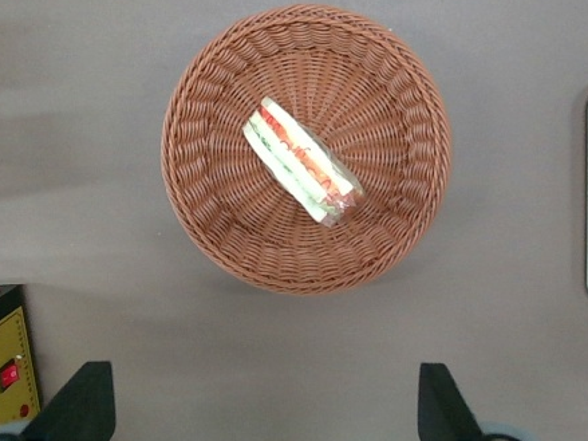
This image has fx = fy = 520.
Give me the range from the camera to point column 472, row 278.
605 millimetres

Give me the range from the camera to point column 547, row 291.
605 millimetres

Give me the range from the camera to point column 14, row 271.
622 millimetres

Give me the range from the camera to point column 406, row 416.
647 millimetres

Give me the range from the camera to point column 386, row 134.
558 millimetres

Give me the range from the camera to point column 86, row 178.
594 millimetres

